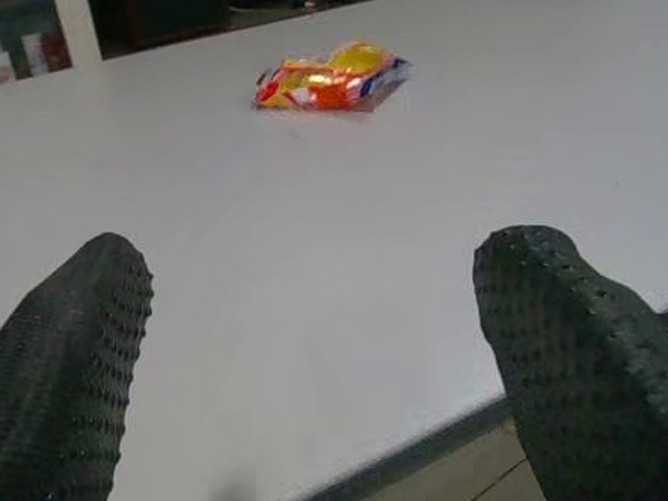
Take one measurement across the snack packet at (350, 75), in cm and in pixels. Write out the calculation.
Actual span ≈ 12.8 cm
Endpoints: (265, 74), (408, 77)
Apparent span = sqrt((408 - 265)^2 + (77 - 74)^2) = 143 px
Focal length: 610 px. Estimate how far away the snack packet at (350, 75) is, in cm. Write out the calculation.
Depth = focal length * actual span / apparent span = 610 * 12.8 / 143 = 54.6 cm
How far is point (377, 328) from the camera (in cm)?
25.4
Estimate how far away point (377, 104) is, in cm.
50.1
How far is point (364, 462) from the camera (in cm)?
19.8
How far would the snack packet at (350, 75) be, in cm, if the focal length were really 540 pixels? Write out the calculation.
Depth = focal length * actual span / apparent span = 540 * 12.8 / 143 = 48.3 cm
